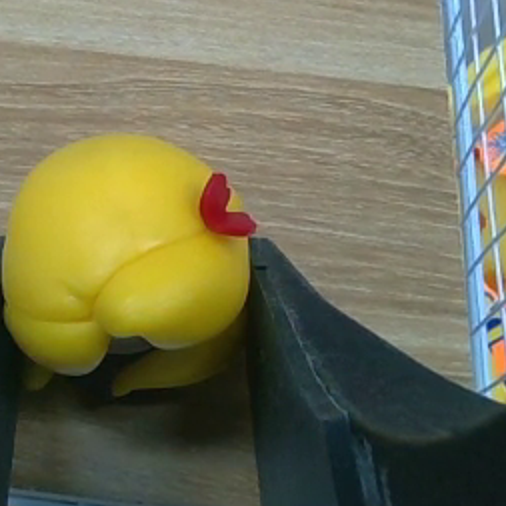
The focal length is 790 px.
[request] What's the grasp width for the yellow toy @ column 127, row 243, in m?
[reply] about 0.04 m
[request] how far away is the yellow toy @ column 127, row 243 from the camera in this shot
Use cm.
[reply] about 11 cm
